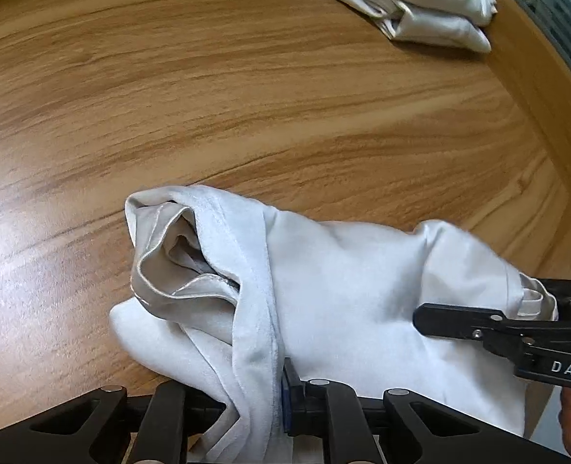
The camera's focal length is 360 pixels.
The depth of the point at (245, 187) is 19.6 cm.
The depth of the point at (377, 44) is 32.7 cm.
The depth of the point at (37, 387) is 11.6 cm.
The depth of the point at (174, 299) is 10.7 cm.
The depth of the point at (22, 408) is 10.9 cm.
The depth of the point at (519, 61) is 44.0 cm.
